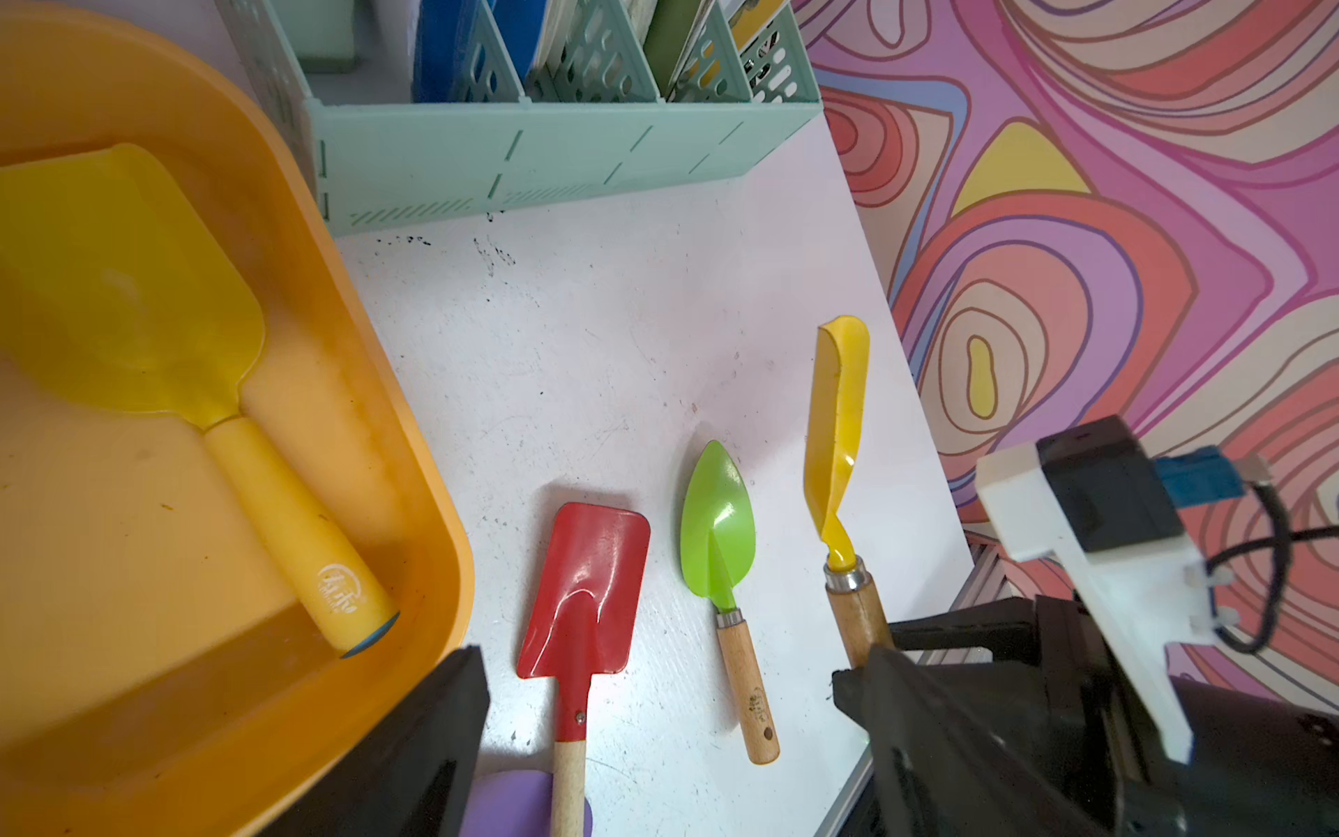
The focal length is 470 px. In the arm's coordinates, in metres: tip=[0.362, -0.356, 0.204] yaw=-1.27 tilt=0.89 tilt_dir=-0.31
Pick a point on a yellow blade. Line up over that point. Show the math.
Yellow blade: pixel (132, 323)
Spot straight below the gripper: (465, 585)
Offset right in the image ≈ -0.129 m
Offset up in the image ≈ 0.097 m
Image right, in the arm's axes = (cos(yaw), sin(yaw)) = (cos(-1.27), sin(-1.27)) = (0.296, -0.955)
Image up, in the arm's axes = (-sin(yaw), cos(yaw)) = (0.955, 0.296)
Move = offset right × image right + offset up × image up = -0.129 × (0.296, -0.955) + 0.097 × (0.955, 0.296) = (0.054, 0.152) m
Goal = tip + move = (0.362, -0.356) + (0.054, 0.152) = (0.416, -0.204) m
Distance to move = √(0.054² + 0.152²) = 0.161 m
Already lined up (within 0.02 m)? 0.161 ≥ 0.02, so no
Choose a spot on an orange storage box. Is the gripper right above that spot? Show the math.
Orange storage box: pixel (183, 704)
Spot straight below the gripper: (465, 585)
Offset right in the image ≈ -0.099 m
Offset up in the image ≈ -0.034 m
Image right, in the arm's axes = (cos(yaw), sin(yaw)) = (cos(-1.27), sin(-1.27)) = (0.296, -0.955)
Image up, in the arm's axes = (-sin(yaw), cos(yaw)) = (0.955, 0.296)
Move = offset right × image right + offset up × image up = -0.099 × (0.296, -0.955) + (-0.034) × (0.955, 0.296) = (-0.062, 0.084) m
Goal = tip + move = (0.362, -0.356) + (-0.062, 0.084) = (0.300, -0.272) m
Distance to move = √((-0.062)² + 0.084²) = 0.104 m
Lined up (within 0.02 m)? 0.104 ≥ 0.02, so no
